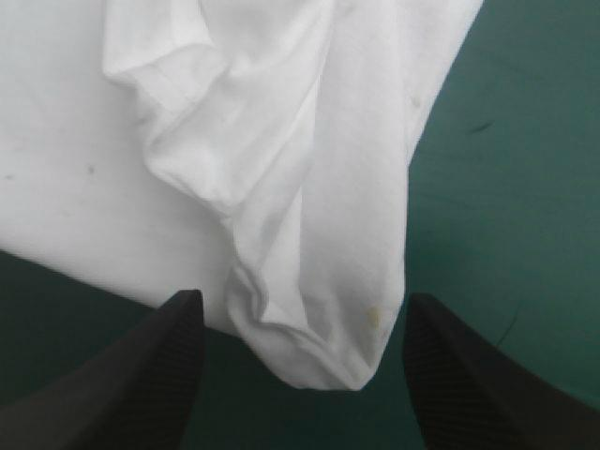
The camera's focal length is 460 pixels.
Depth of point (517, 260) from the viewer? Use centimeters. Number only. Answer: 15.5
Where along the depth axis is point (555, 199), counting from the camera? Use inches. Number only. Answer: 6.0
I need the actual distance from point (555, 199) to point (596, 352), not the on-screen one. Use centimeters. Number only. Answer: 5.4
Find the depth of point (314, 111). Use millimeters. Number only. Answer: 144
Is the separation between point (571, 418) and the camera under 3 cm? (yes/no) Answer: no
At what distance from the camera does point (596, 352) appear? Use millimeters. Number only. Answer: 157
